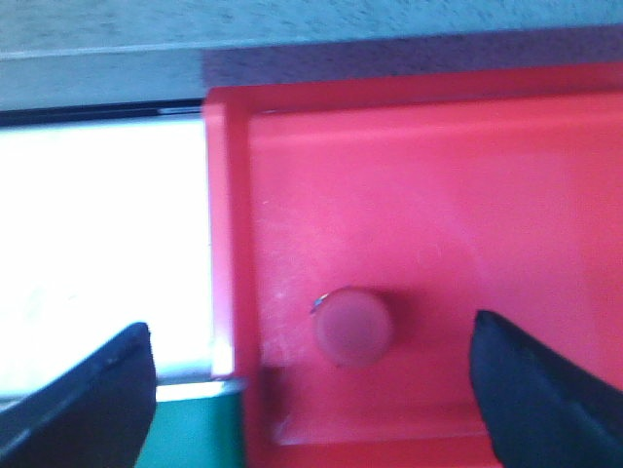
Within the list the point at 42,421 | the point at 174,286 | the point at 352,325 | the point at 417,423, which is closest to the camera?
the point at 42,421

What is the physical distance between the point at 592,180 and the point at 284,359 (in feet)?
0.730

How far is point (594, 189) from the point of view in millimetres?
304

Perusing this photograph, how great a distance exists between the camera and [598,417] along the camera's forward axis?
0.233 feet

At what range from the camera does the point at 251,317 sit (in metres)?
0.280

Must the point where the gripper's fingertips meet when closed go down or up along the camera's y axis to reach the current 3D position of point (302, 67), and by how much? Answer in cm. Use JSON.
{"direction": "up", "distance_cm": 11.2}

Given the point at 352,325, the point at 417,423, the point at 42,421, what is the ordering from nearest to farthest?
the point at 42,421
the point at 352,325
the point at 417,423

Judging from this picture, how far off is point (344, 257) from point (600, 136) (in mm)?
183

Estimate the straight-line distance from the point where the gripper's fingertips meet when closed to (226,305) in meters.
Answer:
0.156

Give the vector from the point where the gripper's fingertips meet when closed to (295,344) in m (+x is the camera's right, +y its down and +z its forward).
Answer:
(-0.012, 0.041, 0.169)

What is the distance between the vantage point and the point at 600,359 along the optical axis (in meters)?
0.284

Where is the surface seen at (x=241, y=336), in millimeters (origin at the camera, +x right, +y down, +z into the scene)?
(-41, 63, 268)

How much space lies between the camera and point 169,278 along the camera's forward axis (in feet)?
0.980

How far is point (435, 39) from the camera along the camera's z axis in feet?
0.754

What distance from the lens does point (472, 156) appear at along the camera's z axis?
308 mm

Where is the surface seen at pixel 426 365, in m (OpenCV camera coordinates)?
(0.066, 0.083, 0.283)

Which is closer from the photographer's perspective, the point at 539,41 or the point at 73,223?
the point at 539,41

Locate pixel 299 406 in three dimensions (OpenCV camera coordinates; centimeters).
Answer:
(-0.9, 10.6, 27.9)

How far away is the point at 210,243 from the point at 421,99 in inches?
6.08

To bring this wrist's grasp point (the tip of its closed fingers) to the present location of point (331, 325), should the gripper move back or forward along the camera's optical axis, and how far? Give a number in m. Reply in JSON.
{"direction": "forward", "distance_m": 0.099}

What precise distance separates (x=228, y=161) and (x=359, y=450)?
7.18 inches

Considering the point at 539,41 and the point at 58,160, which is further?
the point at 58,160

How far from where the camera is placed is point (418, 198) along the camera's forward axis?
0.303 metres

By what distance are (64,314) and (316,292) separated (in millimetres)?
155

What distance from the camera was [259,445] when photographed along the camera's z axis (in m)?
0.260

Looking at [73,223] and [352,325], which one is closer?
[352,325]

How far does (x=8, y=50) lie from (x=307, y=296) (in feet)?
0.659
